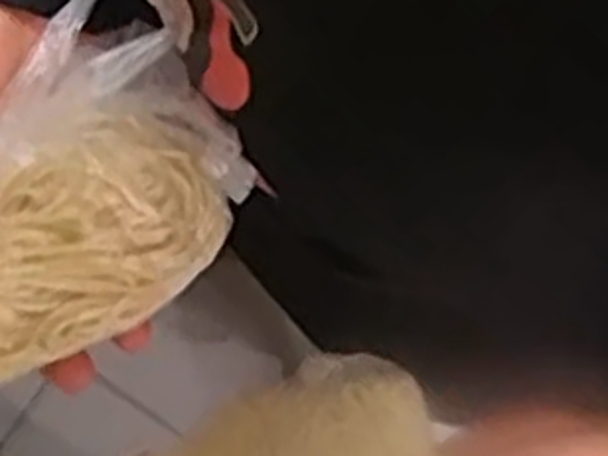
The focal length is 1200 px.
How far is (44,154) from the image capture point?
1.260ft

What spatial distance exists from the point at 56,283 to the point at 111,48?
0.080 metres

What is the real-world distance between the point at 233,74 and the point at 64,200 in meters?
0.069

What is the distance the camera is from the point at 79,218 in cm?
38.6

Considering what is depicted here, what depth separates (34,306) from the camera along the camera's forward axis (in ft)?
1.279

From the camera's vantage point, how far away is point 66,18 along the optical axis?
0.400 metres

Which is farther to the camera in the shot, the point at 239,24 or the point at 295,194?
the point at 295,194

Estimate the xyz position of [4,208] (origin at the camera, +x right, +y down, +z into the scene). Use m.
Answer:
(-0.098, -0.006, 0.391)

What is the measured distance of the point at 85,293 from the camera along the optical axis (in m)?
0.396

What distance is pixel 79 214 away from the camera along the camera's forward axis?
1.265 ft

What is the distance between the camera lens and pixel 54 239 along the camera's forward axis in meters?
0.389

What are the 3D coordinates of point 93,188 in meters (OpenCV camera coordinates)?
(-0.068, -0.013, 0.388)

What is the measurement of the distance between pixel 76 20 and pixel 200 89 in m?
0.050

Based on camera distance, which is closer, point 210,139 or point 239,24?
point 239,24

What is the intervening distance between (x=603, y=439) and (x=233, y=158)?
0.518ft

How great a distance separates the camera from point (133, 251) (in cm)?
39.1

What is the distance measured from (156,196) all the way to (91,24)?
63mm

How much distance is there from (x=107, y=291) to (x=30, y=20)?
10.1 centimetres

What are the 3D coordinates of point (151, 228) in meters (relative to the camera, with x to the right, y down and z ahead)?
(-0.050, 0.000, 0.396)

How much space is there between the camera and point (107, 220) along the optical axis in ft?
1.274
